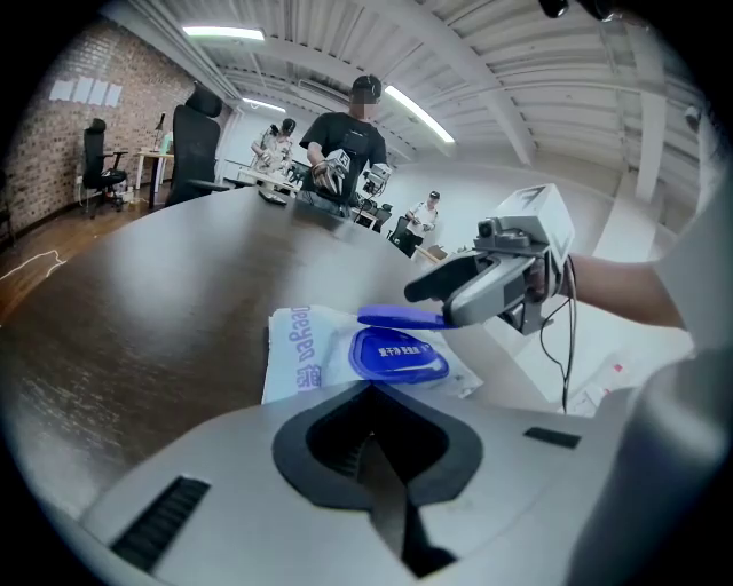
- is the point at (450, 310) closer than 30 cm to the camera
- yes
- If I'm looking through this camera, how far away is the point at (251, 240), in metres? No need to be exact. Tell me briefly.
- The point at (251, 240) is at a depth of 0.24 m.
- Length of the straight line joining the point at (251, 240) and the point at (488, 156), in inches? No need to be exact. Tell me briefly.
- A string stretched from the point at (251, 240) to the point at (488, 156) would measure 146 in.
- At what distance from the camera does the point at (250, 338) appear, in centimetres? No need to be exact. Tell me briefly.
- The estimated depth of the point at (250, 338) from the camera is 12 cm.
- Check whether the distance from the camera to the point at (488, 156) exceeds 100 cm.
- yes
